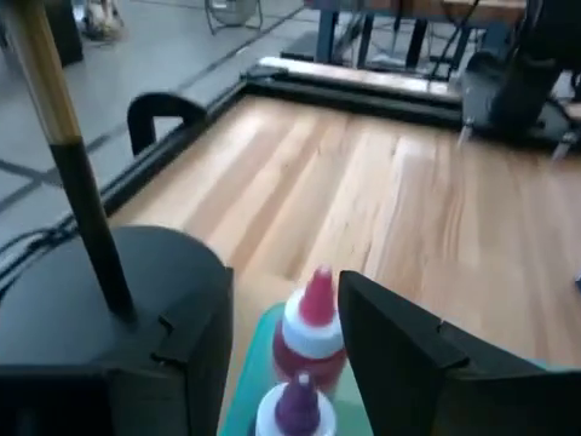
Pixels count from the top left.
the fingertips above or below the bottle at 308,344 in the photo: above
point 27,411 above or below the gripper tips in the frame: below
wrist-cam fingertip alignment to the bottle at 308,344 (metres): right: 0.010 and down: 0.045
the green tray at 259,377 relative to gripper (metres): left: 0.009, down: 0.117 and forward: 0.098
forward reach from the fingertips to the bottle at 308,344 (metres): 0.036
